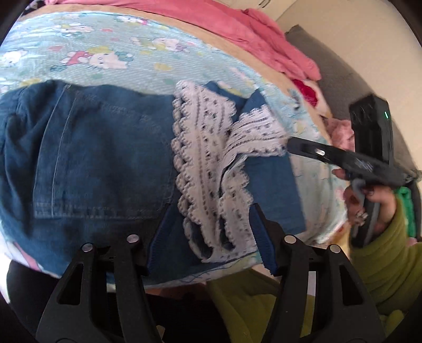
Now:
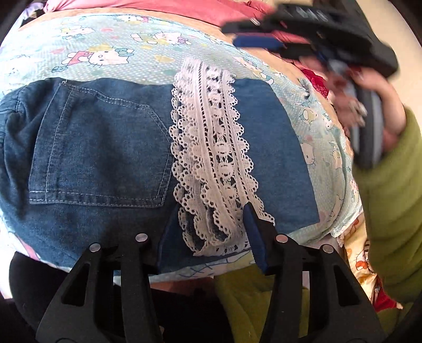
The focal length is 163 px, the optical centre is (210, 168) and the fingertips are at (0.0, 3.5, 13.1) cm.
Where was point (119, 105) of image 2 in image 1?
[122, 114]
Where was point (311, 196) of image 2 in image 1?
[298, 206]
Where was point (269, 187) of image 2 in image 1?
[263, 200]
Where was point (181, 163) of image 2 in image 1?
[185, 175]
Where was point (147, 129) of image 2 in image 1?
[150, 141]
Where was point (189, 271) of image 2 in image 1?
[190, 277]
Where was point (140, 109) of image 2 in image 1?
[143, 120]
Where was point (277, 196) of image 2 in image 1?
[269, 207]
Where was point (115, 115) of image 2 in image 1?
[119, 125]
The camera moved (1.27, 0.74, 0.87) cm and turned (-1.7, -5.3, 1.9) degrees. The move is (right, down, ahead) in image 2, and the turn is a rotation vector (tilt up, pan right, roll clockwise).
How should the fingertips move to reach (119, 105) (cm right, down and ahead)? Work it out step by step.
In image 1: (122, 114)
Lens distortion: too large to triangulate
Estimated depth ≈ 12.1 cm
Right of the camera ≈ -8.2 cm
Down from the camera ≈ -5.7 cm
Offset = (right, down, depth) − fingertips = (-8.2, -5.7, 12.1) − (0.0, 3.5, 13.1) = (-8.2, -9.2, -1.0) cm
If I closed now, would that point be between the fingertips? no
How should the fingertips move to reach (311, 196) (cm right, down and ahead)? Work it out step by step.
In image 1: (298, 206)
Lens distortion: too large to triangulate
Estimated depth ≈ 18.4 cm
Right of the camera ≈ 13.3 cm
Down from the camera ≈ 3.8 cm
Offset = (right, down, depth) − fingertips = (13.3, 3.8, 18.4) − (0.0, 3.5, 13.1) = (13.3, 0.3, 5.3) cm
If I closed now, would that point be between the fingertips? no
